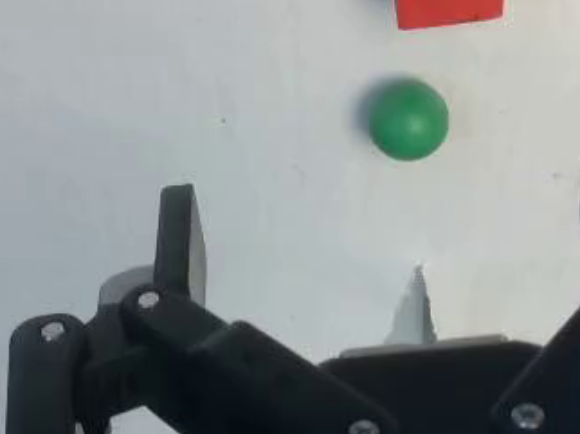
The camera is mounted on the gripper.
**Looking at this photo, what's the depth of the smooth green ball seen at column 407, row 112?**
58.1cm

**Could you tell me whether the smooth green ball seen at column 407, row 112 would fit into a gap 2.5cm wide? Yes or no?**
no

